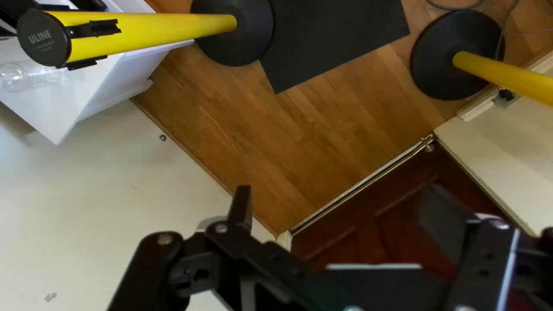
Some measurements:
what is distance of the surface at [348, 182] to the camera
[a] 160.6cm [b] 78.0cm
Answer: a
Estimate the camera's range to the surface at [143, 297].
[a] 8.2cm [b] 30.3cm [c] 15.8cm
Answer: a
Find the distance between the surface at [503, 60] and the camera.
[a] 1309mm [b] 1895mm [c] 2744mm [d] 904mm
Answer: a
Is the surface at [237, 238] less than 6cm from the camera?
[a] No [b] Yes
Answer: a
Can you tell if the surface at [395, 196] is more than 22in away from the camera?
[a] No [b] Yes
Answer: b
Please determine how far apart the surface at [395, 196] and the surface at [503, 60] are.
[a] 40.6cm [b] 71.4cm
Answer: b
